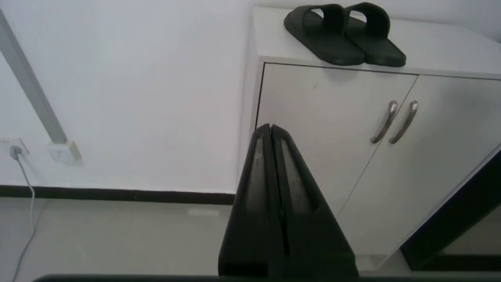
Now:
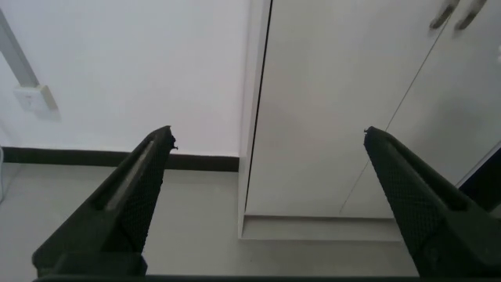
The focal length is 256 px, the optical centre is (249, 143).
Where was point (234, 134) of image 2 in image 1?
[230, 176]
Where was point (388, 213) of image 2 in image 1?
[356, 247]
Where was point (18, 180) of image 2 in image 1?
[46, 214]
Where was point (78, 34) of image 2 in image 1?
[102, 106]
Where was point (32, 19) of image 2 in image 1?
[66, 97]
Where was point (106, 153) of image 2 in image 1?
[121, 190]
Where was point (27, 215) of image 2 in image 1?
[58, 247]
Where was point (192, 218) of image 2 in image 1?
[195, 247]
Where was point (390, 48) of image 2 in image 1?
[343, 154]
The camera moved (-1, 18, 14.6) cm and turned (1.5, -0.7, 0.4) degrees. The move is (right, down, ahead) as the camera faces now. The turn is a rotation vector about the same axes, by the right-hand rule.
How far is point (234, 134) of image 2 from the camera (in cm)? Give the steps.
In image 1: (230, 176)
Lens distortion: small
Corrected for the turn = (230, 176) rotated by (-1.5, 0.7, -0.4) degrees = (233, 183)
Shift in y = 183 - 134 = 49 px
Pixels from centre = 183 - 143 = 40 px
Depth = (focal length · move down - pixels from centre · move ahead) / shift = (256 · 18 - 40 · 14.6) / 49 = (4608 - 584) / 49 = 4024 / 49 = 82.1 cm
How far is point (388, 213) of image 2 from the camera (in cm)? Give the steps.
In image 1: (356, 247)
Lens distortion: small
Corrected for the turn = (356, 247) rotated by (-1.5, 0.7, -0.4) degrees = (362, 255)
Shift in y = 255 - 213 = 42 px
Pixels from centre = 255 - 143 = 112 px
Depth = (focal length · move down - pixels from centre · move ahead) / shift = (256 · 18 - 112 · 14.6) / 42 = (4608 - 1635.2) / 42 = 2972.8 / 42 = 70.8 cm
